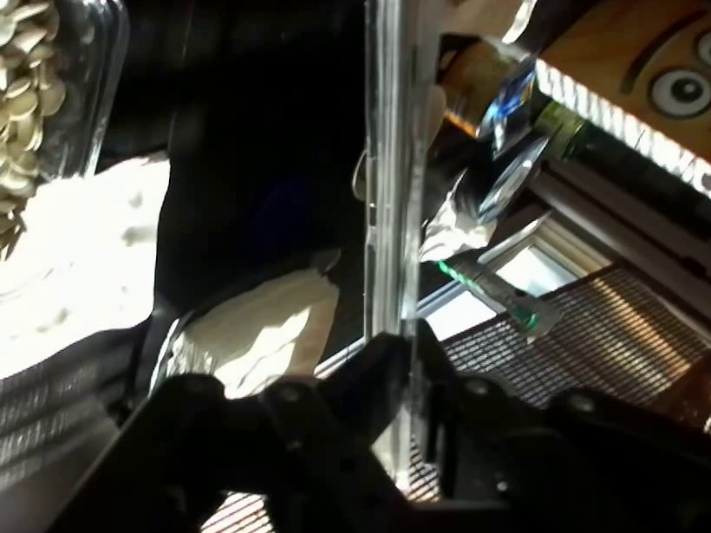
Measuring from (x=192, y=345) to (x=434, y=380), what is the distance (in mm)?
433

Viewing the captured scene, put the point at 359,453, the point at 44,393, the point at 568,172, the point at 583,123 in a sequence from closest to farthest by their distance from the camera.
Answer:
the point at 359,453, the point at 44,393, the point at 583,123, the point at 568,172

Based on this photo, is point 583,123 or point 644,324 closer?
point 583,123

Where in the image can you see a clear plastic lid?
(393, 168)

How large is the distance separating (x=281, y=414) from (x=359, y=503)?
0.030 m

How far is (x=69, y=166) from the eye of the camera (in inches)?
11.67

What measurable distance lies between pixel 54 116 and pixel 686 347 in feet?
8.301

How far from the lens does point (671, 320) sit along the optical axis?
2.493 meters

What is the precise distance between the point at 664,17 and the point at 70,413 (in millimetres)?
815

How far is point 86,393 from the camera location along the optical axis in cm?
56.2

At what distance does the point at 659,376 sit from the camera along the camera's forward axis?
7.508ft

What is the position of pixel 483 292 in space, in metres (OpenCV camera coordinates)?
(0.221, 0.047, 1.151)

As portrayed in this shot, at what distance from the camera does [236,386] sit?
0.585 meters

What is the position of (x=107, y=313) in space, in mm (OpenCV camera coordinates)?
(-200, 38, 491)

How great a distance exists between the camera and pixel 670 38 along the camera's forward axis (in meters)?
0.816

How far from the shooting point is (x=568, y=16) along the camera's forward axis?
0.815m

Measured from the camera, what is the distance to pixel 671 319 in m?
2.500

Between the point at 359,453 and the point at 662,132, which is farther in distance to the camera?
the point at 662,132

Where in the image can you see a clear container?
[92,66]
